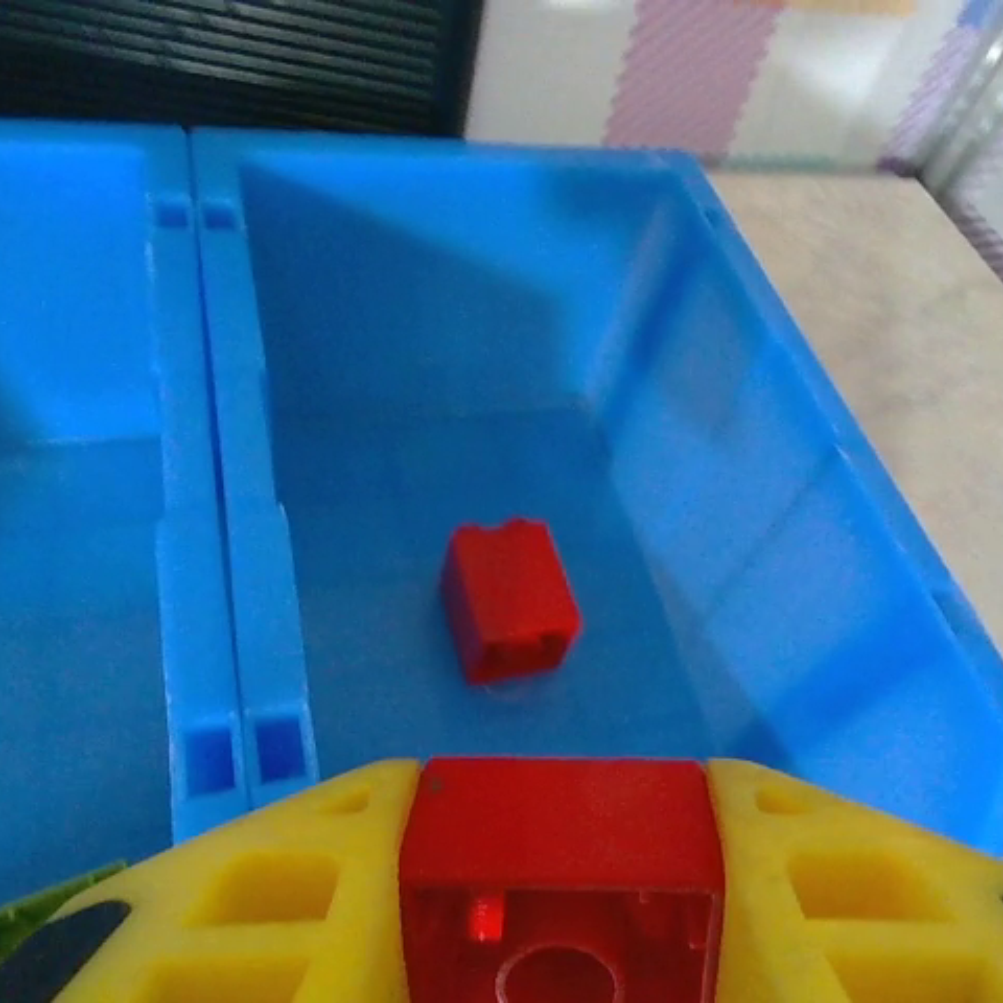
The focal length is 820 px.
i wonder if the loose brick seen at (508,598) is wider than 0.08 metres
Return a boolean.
False
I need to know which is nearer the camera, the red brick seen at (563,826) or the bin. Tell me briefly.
The red brick is the nearer one.
